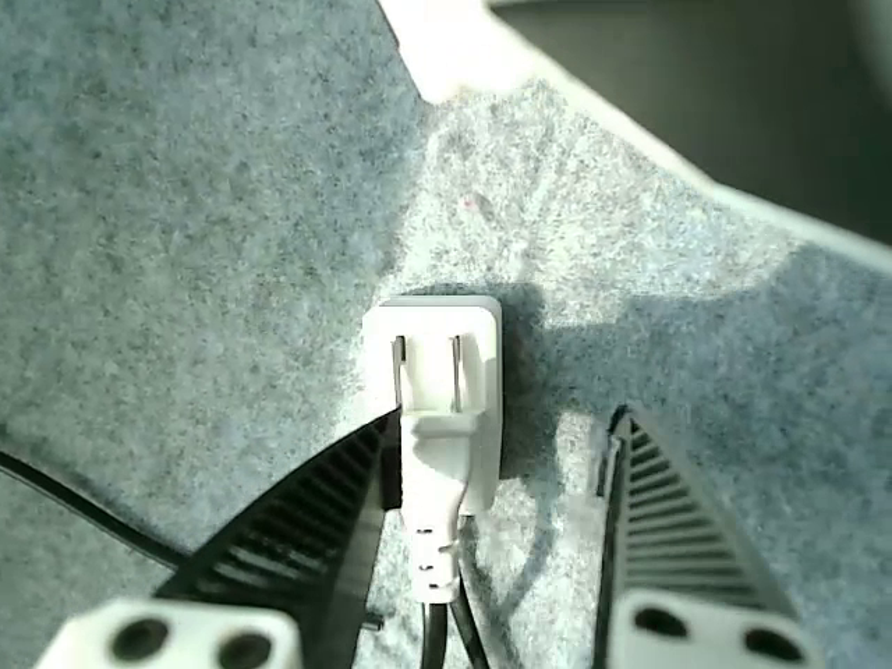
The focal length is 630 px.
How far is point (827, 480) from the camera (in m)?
0.145
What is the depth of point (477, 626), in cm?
17.0
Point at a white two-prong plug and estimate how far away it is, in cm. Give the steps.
Position in the image: (435, 347)
Opposite edges: (432, 298), (440, 603)
Span in the image = √((440 − 432)² + (603 − 298)²) = 305 px
Physical span ≈ 7.1 cm
Depth = focal length × physical span ÷ span in the image = 630 × 7.1 ÷ 305 = 14.7 cm
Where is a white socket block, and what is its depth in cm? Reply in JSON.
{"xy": [428, 321], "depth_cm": 14.4}
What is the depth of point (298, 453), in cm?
16.7
